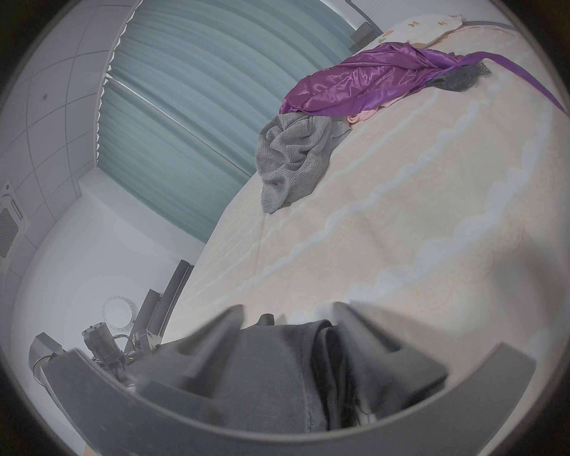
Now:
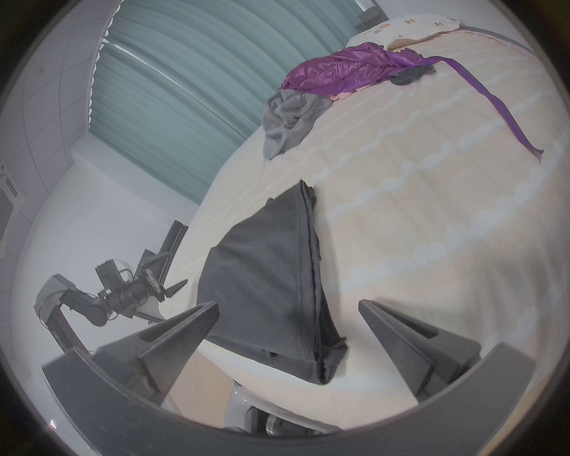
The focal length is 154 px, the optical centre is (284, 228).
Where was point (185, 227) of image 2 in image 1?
[191, 268]
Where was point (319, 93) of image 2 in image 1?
[332, 114]
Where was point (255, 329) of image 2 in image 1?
out of view
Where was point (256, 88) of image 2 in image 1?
[257, 124]
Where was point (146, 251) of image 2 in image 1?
[151, 291]
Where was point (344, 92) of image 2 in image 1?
[366, 110]
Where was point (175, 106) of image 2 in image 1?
[177, 145]
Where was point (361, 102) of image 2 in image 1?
[403, 120]
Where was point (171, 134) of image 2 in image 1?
[176, 173]
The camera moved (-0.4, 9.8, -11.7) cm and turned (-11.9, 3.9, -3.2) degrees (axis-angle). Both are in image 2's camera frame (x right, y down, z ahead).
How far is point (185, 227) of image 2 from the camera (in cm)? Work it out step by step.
In image 1: (191, 268)
Lens distortion: too large to triangulate
Depth by eye ≈ 225.7 cm
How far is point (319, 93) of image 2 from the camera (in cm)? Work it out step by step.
In image 1: (332, 114)
Lens distortion: too large to triangulate
Depth by eye ≈ 31.8 cm
